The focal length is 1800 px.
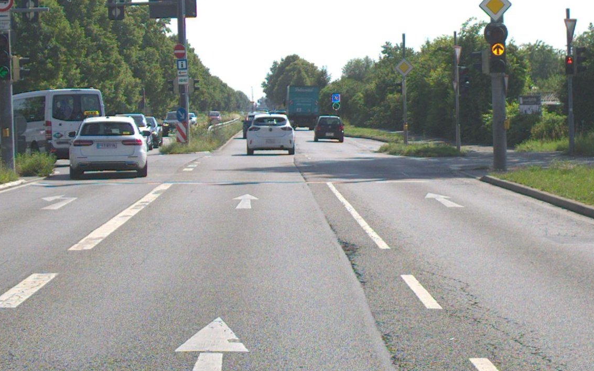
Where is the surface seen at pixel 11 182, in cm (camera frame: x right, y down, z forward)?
(-579, -6, 3644)

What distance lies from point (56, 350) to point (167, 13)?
60.4 m

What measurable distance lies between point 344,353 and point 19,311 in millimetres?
3418

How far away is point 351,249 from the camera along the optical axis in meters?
20.2

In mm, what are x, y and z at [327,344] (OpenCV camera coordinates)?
(211, 1065, 12185)

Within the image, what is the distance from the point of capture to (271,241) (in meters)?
21.6

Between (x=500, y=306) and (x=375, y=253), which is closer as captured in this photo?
(x=500, y=306)

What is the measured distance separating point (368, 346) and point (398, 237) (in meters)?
9.79

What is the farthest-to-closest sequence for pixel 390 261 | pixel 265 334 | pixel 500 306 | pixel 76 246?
pixel 76 246
pixel 390 261
pixel 500 306
pixel 265 334

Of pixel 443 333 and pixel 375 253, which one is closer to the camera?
pixel 443 333

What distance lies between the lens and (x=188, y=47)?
229ft

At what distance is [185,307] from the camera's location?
14.4 m

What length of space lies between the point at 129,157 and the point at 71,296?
26694 millimetres

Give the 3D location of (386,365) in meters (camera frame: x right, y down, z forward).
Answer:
(0.55, 1.11, 11.16)

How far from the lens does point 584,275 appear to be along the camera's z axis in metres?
17.1

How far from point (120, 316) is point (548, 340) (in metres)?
3.43

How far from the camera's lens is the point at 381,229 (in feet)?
76.6

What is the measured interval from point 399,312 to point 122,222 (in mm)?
11219

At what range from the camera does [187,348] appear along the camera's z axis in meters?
12.0

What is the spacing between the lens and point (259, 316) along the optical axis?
13833mm

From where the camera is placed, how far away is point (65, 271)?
17.6 meters

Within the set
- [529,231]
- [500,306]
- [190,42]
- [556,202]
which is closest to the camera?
[500,306]

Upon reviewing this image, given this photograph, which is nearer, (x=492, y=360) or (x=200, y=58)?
(x=492, y=360)
